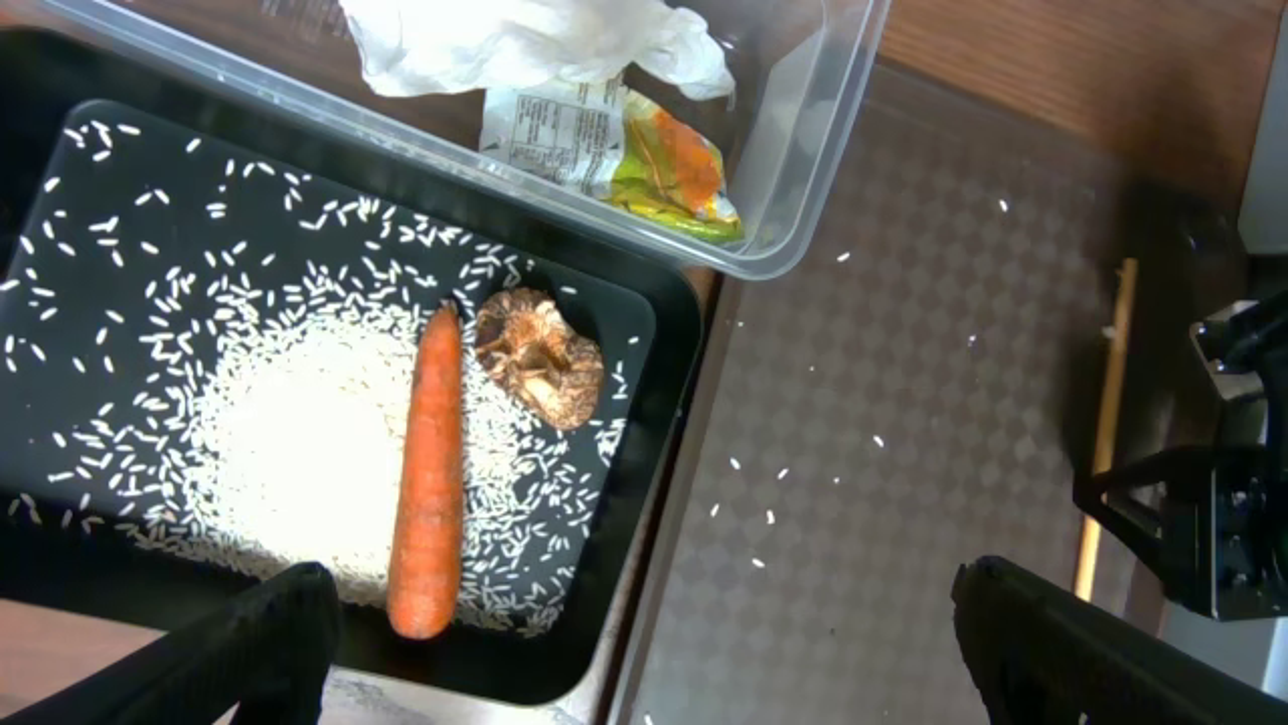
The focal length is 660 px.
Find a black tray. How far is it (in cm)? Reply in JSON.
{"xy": [95, 576], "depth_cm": 24.8}
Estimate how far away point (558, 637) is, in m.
0.297
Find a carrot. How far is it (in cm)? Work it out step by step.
Position in the image: (431, 496)
Edge pixels: (419, 638), (445, 309)
Size in pixels = √((445 - 419)² + (638 - 309)²) = 330 px
Actual size ≈ 13.3 cm
Depth = focal length × actual size / size in pixels = 660 × 13.3 / 330 = 26.6 cm
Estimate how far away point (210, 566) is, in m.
0.266
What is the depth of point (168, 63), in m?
0.177
